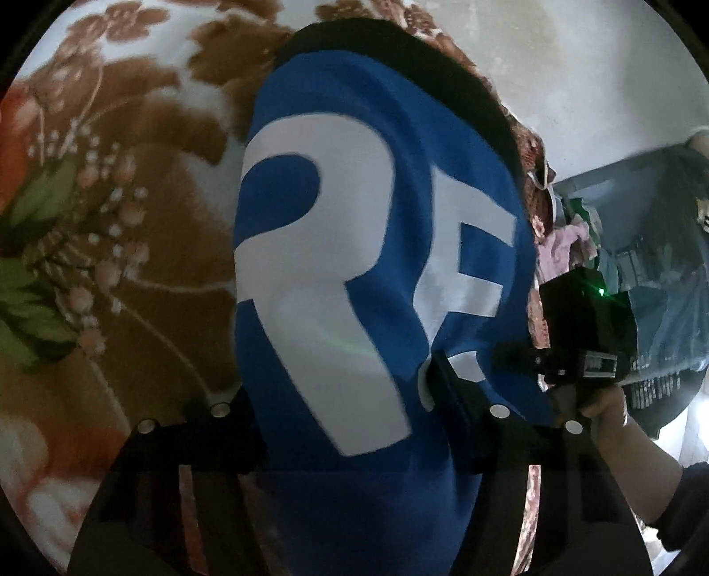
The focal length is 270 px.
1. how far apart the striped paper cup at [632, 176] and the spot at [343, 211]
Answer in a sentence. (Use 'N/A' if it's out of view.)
N/A
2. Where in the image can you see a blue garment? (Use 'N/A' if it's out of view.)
[368, 111]
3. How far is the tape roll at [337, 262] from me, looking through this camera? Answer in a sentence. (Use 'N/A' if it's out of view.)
N/A
